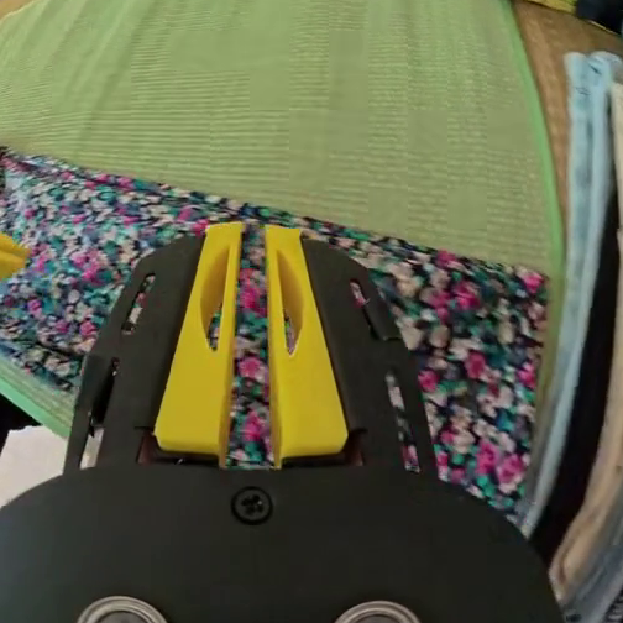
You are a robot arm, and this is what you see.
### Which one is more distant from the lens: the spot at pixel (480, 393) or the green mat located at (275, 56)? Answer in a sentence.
Between the spot at pixel (480, 393) and the green mat located at (275, 56), the one lying at greater depth is the green mat located at (275, 56).

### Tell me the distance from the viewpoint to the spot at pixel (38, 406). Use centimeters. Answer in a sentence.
In this image, the depth of the spot at pixel (38, 406) is roughly 28.0 centimeters.

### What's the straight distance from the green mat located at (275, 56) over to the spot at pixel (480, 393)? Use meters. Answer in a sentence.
From the green mat located at (275, 56) to the spot at pixel (480, 393) it is 0.377 meters.

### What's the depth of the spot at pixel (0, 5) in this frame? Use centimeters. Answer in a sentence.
From where the picture was taken, the spot at pixel (0, 5) is about 45.8 centimeters away.

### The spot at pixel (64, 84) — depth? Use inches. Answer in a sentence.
The z-distance from the camera to the spot at pixel (64, 84) is 13.7 inches.

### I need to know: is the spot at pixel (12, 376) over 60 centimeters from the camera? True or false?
False.

